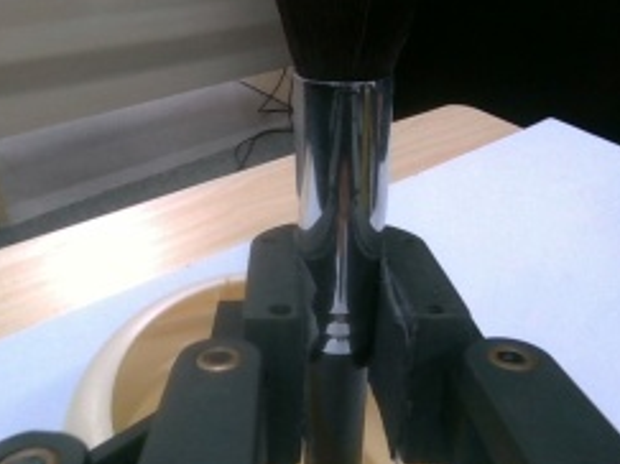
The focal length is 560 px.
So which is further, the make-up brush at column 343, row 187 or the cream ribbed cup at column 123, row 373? cream ribbed cup
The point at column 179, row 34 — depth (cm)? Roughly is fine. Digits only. 150
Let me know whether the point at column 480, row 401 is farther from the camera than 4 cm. yes
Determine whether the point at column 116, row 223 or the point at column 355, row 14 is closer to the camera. point at column 355, row 14
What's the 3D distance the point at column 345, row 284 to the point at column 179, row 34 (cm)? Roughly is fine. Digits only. 156
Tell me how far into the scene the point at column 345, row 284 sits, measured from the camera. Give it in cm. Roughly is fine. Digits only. 9
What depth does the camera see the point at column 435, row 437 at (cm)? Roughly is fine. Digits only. 8
